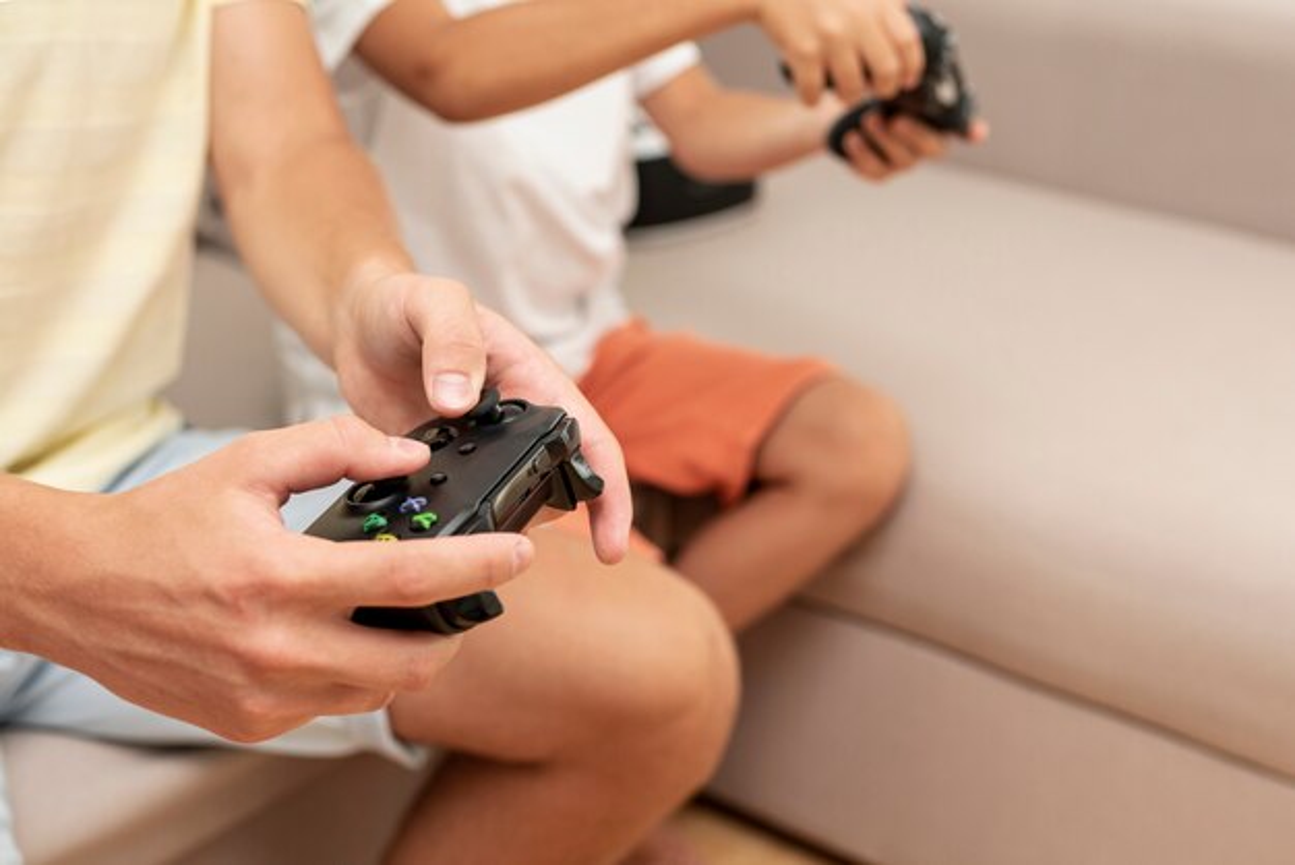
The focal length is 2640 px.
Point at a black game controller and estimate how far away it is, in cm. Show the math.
Position in the image: (466, 495)
Edge pixels: (352, 617), (574, 419)
Apparent span = √((574 - 352)² + (617 - 419)²) = 297 px
Real span ≈ 11.5 cm
Depth = focal length × real span / apparent span = 2640 × 11.5 / 297 = 102.2 cm
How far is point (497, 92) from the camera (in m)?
1.38
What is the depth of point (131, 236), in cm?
126.6
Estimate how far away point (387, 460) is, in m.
1.01
